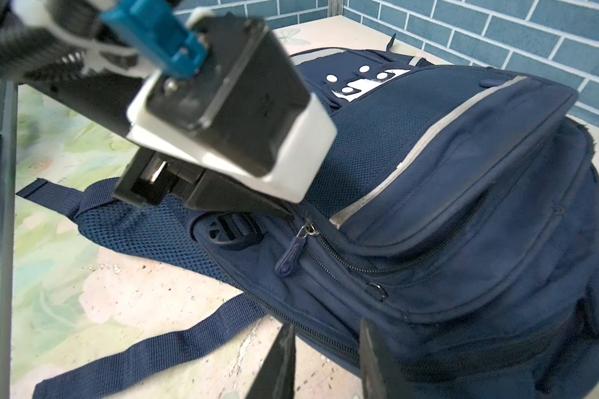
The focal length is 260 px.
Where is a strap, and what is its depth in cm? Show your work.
Pixel: (106, 376)
Opposite edges: (139, 342), (153, 373)
Apparent size = sqrt((153 - 139)^2 + (373 - 342)^2) = 34 px
True size: about 2.4 cm
Depth = focal length * true size / apparent size = 260 * 2.4 / 34 = 18.4 cm
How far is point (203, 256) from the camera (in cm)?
22.5
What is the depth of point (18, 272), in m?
0.228
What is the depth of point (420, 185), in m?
0.175
